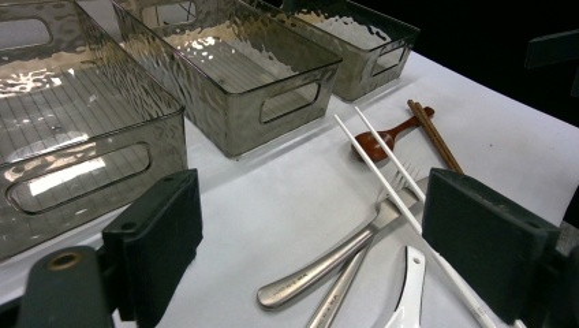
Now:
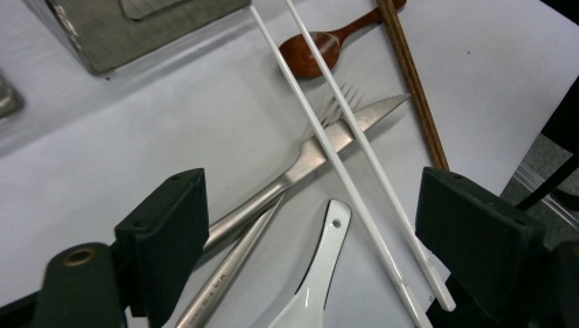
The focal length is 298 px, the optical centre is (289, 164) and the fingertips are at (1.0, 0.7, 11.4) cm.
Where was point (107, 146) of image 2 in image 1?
[241, 203]
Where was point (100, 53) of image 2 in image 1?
[239, 143]
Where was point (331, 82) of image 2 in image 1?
[395, 160]
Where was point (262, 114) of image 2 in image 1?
[345, 185]
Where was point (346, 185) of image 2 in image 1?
[417, 234]
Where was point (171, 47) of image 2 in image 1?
[276, 140]
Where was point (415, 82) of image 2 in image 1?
[454, 164]
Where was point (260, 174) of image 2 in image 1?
[350, 225]
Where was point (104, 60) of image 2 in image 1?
[239, 148]
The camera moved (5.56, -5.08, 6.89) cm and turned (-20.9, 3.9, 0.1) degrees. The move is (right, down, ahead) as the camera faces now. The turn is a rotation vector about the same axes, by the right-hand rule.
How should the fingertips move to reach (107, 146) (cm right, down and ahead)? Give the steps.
Match in image 1: (241, 203)
Lens distortion: small
With the camera's turn undone = (241, 203) rotated by (20.9, -3.9, -0.1) degrees = (219, 93)
Shift in x = 219 − 107 = 112 px
Pixels from centre = 219 − 289 = -70 px
Depth = (focal length × move right − pixels from centre × move ahead) / shift = (298 × 5.56 − (-70) × 6.89) / 112 = (1656.88 − (-482.3)) / 112 = 2139.18 / 112 = 19.1 cm
Right of the camera = (x − centre x) × depth / focal length = (107 − 289) × 19.1 / 298 = -11.7 cm
Down from the camera = (y − centre y) × depth / focal length = (146 − 164) × 19.1 / 298 = -1.2 cm
From the fingertips = (right, down, depth) − fingertips = (-11.7, -1.2, 19.1) − (1.0, 0.7, 11.4) = (-12.7, -1.9, 7.7) cm
Would closing now pinch that exact spot? no
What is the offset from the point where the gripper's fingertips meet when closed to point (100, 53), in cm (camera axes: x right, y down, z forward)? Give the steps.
Match in image 1: (239, 143)
Lens distortion: small
With the camera's turn undone = (239, 143) rotated by (20.9, -3.9, -0.1) degrees = (211, 24)
Shift in x = 211 − 100 = 111 px
Pixels from centre = 211 − 289 = -78 px
Depth = (focal length × move right − pixels from centre × move ahead) / shift = (298 × 5.56 − (-78) × 6.89) / 111 = (1656.88 − (-537.42)) / 111 = 2194.3 / 111 = 19.8 cm
Right of the camera = (x − centre x) × depth / focal length = (100 − 289) × 19.8 / 298 = -12.6 cm
Down from the camera = (y − centre y) × depth / focal length = (53 − 164) × 19.8 / 298 = -7.4 cm
From the fingertips = (right, down, depth) − fingertips = (-12.6, -7.4, 19.8) − (1.0, 0.7, 11.4) = (-13.6, -8.1, 8.4) cm
Would closing now pinch that exact spot? no
